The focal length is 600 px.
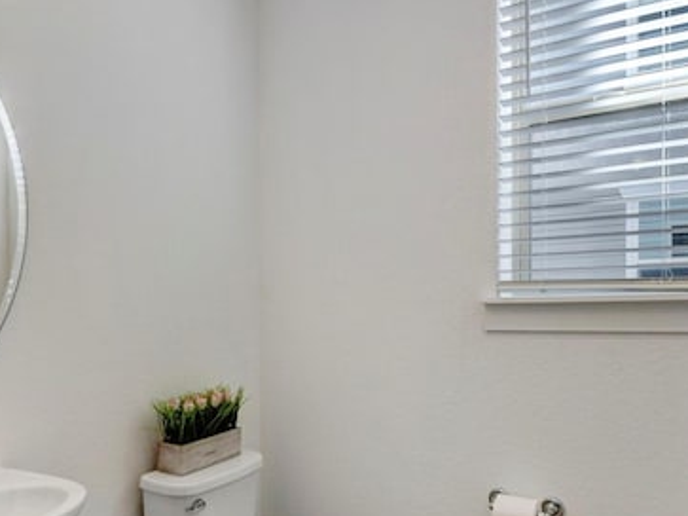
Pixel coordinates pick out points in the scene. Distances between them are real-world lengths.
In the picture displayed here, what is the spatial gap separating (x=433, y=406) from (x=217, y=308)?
2.64ft

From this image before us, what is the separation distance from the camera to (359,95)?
2.10 meters

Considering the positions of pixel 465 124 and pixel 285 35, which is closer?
pixel 465 124

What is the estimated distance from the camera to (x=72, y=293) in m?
1.60

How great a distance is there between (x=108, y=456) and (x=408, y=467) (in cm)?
93

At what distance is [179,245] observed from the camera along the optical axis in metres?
1.93

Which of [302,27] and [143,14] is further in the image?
[302,27]

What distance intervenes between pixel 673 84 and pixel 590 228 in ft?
1.38

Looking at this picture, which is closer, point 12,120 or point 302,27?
point 12,120

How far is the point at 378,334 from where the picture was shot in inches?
79.1

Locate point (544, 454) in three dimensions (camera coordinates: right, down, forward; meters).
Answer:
(0.59, 0.57, 1.69)

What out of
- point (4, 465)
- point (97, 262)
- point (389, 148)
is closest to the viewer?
point (4, 465)

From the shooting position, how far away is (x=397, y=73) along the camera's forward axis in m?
2.03

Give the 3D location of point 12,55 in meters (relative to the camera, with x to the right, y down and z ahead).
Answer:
(-0.81, -0.49, 1.52)

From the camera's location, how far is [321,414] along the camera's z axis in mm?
2110

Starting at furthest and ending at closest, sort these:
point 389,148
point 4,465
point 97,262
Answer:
point 389,148 > point 97,262 > point 4,465

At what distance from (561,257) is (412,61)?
799mm

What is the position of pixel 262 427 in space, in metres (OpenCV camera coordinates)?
(-0.31, 0.65, 2.24)

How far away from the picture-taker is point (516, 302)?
5.73ft

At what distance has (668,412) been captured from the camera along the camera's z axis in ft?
5.07

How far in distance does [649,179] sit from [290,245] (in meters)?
1.19

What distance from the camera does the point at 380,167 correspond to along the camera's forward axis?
204 cm

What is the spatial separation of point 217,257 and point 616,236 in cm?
127
